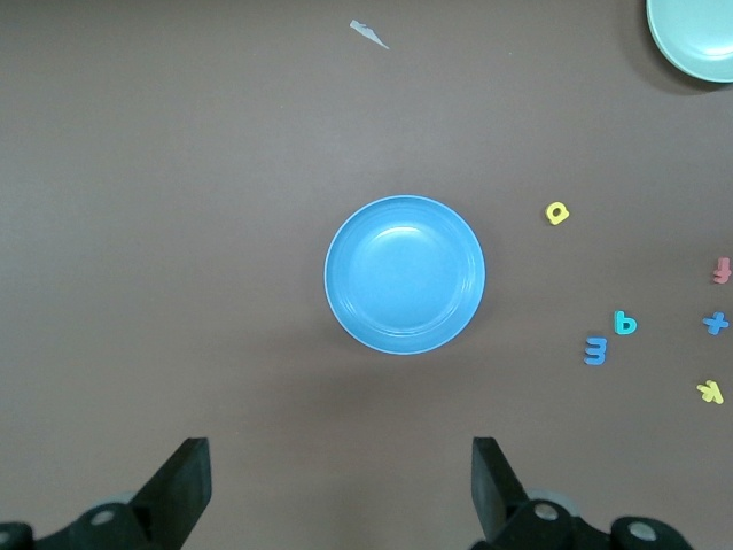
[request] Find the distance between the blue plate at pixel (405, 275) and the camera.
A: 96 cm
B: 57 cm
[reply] B
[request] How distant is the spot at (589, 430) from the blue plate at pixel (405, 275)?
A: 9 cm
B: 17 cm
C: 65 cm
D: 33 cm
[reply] D
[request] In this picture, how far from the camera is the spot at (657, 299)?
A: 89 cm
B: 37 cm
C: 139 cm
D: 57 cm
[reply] D
